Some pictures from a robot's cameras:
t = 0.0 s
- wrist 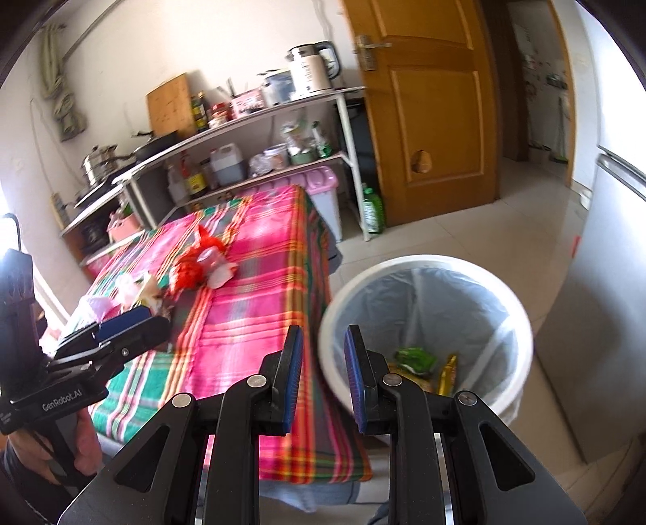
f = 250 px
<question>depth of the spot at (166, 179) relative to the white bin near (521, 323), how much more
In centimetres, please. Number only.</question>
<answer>97.3</answer>
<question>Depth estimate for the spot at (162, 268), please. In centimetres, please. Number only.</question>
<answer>40.9</answer>
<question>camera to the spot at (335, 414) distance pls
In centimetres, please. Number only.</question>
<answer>21.5</answer>
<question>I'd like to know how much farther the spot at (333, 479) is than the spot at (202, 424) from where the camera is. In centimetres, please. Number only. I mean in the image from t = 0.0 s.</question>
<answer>9.4</answer>
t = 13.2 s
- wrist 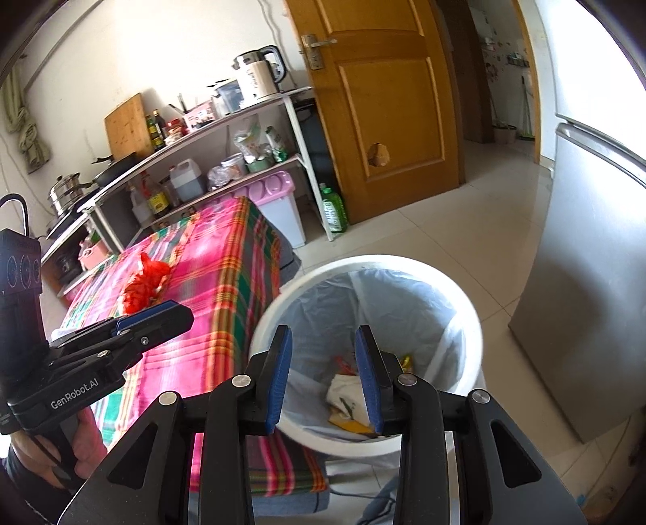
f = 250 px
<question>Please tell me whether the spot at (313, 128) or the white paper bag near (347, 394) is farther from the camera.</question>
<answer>spot at (313, 128)</answer>
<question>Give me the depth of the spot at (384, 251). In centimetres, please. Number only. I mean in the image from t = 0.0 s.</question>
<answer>113.9</answer>
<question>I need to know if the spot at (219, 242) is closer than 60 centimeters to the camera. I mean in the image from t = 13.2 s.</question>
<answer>Yes.</answer>
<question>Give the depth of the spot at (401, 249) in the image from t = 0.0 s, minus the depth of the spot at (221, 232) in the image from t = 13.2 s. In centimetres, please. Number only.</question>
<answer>70.2</answer>
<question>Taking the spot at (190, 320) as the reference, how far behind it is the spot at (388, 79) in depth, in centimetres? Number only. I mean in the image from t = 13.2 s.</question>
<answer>73.0</answer>
